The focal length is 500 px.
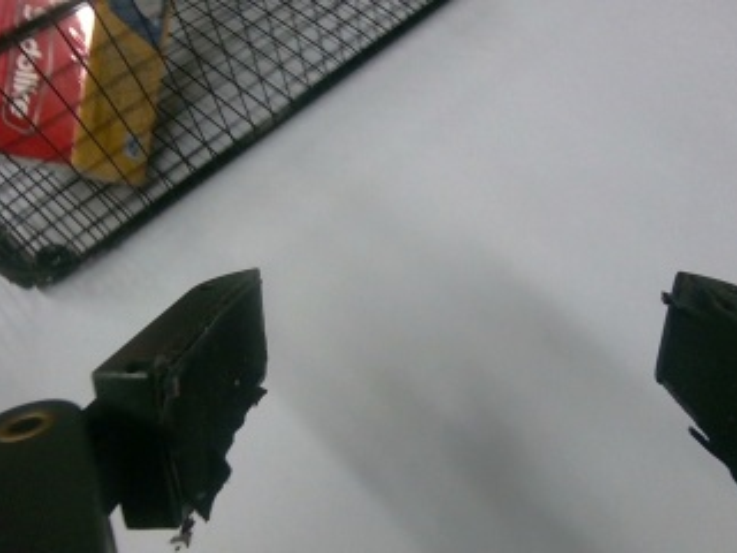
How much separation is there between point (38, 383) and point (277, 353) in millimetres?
97

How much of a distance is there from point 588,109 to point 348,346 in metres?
0.19

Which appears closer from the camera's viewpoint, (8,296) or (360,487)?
(360,487)

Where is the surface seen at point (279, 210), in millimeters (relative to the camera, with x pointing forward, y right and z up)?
(247, -42, 32)

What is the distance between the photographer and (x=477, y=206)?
24.2cm

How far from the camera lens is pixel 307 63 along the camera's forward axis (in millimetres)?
290

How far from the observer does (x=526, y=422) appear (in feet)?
0.64

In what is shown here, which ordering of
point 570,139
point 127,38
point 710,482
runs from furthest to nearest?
point 570,139 > point 127,38 > point 710,482

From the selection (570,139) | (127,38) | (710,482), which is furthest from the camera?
(570,139)

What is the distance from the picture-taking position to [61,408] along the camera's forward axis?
0.213ft

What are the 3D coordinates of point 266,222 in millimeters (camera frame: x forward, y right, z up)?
(245, -48, 26)

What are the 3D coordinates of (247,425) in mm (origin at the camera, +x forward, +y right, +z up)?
(203, -47, -59)

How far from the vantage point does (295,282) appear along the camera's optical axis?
0.753 ft

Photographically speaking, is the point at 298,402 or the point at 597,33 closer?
the point at 298,402

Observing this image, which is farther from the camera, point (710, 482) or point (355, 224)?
point (355, 224)

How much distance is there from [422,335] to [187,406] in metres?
0.15

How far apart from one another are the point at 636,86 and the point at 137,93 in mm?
262

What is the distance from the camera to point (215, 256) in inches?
9.35

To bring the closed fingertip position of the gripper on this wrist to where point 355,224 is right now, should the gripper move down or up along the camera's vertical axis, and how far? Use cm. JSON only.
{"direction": "up", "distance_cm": 3.1}

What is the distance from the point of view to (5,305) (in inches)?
9.16

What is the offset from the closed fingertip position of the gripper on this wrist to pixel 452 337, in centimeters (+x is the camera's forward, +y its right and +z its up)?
(10.2, 1.8, -2.0)

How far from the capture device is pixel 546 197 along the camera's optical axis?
0.24 metres

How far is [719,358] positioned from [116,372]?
3.34 inches

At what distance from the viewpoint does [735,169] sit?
0.24 meters

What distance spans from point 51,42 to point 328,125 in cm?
12.2

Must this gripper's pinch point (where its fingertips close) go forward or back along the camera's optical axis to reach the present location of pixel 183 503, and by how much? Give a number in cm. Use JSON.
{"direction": "back", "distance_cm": 4.2}

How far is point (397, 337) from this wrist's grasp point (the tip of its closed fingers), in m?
0.11
